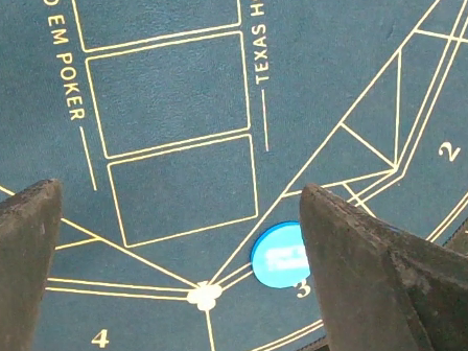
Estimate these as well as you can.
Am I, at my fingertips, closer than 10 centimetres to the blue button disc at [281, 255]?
Nope
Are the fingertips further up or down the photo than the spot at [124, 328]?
Up
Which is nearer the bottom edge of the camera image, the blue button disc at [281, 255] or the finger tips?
The blue button disc at [281, 255]
